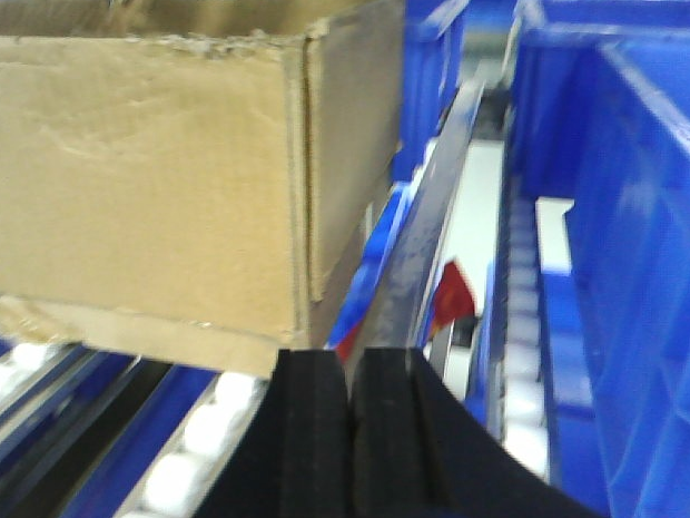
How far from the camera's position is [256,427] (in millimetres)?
88

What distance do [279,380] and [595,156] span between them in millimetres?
448

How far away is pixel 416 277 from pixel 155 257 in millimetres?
182

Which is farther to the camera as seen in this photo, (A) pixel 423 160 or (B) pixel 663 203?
(A) pixel 423 160

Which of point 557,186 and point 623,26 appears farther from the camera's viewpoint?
point 623,26

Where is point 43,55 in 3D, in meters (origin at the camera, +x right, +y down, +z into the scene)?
(-0.143, -0.097, 0.262)

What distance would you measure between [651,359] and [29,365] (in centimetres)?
37.4

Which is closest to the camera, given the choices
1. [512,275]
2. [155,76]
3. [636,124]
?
[155,76]

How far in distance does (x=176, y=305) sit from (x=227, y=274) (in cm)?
4.4

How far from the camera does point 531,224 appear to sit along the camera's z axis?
0.53m

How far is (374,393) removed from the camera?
9.8 centimetres

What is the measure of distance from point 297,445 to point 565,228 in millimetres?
498

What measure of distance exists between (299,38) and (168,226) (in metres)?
0.12

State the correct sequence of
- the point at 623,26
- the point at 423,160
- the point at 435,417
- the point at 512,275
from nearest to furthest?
the point at 435,417 < the point at 512,275 < the point at 423,160 < the point at 623,26

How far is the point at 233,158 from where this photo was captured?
0.26 meters

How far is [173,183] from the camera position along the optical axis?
278mm

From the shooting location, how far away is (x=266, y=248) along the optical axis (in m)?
0.29

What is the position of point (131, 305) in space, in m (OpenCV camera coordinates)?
(-0.126, 0.028, 0.331)

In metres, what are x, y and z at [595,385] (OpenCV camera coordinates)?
(0.152, 0.077, 0.339)

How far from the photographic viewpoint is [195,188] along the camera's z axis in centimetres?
27.7

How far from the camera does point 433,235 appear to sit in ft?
1.49

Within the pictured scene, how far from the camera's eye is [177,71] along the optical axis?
24.7 centimetres

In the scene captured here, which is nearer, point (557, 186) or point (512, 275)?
point (512, 275)
